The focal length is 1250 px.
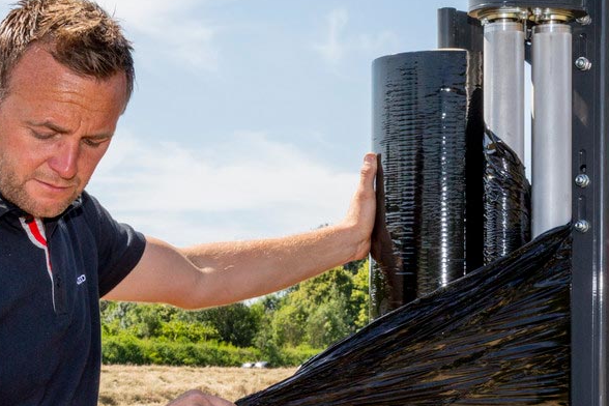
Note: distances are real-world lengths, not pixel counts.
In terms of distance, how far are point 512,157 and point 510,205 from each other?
0.23ft

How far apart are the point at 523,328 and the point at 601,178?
24 cm

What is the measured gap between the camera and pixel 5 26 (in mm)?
2139

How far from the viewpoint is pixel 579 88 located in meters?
1.80

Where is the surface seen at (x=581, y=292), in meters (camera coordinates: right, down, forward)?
(0.39, 0.13, 1.76)

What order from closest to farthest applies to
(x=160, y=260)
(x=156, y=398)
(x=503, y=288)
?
1. (x=503, y=288)
2. (x=160, y=260)
3. (x=156, y=398)

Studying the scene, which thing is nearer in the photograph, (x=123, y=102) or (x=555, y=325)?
(x=555, y=325)

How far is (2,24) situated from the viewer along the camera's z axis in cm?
215

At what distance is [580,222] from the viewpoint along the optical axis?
178 cm

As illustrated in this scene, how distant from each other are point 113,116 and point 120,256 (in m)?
0.53

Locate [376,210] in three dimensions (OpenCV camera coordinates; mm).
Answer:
(111, 12, 1935)

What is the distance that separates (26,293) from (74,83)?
14.9 inches

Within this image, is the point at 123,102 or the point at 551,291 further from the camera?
the point at 123,102

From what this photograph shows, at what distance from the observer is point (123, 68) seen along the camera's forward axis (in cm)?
214

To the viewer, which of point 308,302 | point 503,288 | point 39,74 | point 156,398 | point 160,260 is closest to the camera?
point 503,288

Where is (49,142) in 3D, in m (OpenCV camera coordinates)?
(-0.43, -0.10, 2.08)

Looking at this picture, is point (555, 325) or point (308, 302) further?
point (308, 302)

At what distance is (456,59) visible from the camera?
1816 millimetres

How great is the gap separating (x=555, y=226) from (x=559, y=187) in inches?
2.2

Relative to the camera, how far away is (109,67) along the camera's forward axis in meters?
2.10

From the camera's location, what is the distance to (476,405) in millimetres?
1758

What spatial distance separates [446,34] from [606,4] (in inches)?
9.0

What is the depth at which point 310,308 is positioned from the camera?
36.8m
